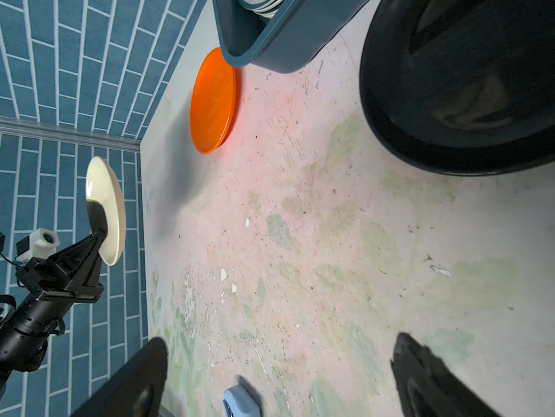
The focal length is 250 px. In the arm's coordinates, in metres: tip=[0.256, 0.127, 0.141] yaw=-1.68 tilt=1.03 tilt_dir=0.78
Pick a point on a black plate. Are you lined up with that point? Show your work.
Black plate: at (493, 75)
Spot straight below the gripper: (418, 295)
Offset right in the image ~ 0.051 m
Offset up in the image ~ 0.122 m
Image right, in the arm's axes = (cos(yaw), sin(yaw)) = (cos(-1.68), sin(-1.68)) = (-0.109, -0.994)
Image up, in the arm's axes = (-sin(yaw), cos(yaw)) = (0.994, -0.109)
Move = offset right * image right + offset up * image up = 0.051 * (-0.109, -0.994) + 0.122 * (0.994, -0.109) = (0.116, -0.064) m
New position = tip + move = (0.256, 0.127) + (0.116, -0.064) = (0.372, 0.063) m
Length of the move = sqrt(0.116**2 + (-0.064)**2) = 0.132 m
Lined up (within 0.02 m)? 0.132 >= 0.02, so no
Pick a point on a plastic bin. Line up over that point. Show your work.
Plastic bin: at (280, 44)
Spot straight below the gripper: (418, 295)
Offset right in the image ~ -0.072 m
Offset up in the image ~ 0.187 m
Image right, in the arm's axes = (cos(yaw), sin(yaw)) = (cos(-1.68), sin(-1.68)) = (-0.109, -0.994)
Image up, in the arm's axes = (-sin(yaw), cos(yaw)) = (0.994, -0.109)
Move = offset right * image right + offset up * image up = -0.072 * (-0.109, -0.994) + 0.187 * (0.994, -0.109) = (0.194, 0.051) m
New position = tip + move = (0.256, 0.127) + (0.194, 0.051) = (0.450, 0.178) m
Length of the move = sqrt(0.194**2 + 0.051**2) = 0.201 m
Already lined up (within 0.02 m)? 0.201 >= 0.02, so no
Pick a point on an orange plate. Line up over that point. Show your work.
Orange plate: at (214, 102)
Spot straight below the gripper: (418, 295)
Offset right in the image ~ -0.292 m
Offset up in the image ~ 0.240 m
Image right, in the arm's axes = (cos(yaw), sin(yaw)) = (cos(-1.68), sin(-1.68)) = (-0.109, -0.994)
Image up, in the arm's axes = (-sin(yaw), cos(yaw)) = (0.994, -0.109)
Move = offset right * image right + offset up * image up = -0.292 * (-0.109, -0.994) + 0.240 * (0.994, -0.109) = (0.270, 0.264) m
New position = tip + move = (0.256, 0.127) + (0.270, 0.264) = (0.526, 0.391) m
Length of the move = sqrt(0.270**2 + 0.264**2) = 0.378 m
Already lined up (within 0.02 m)? 0.378 >= 0.02, so no
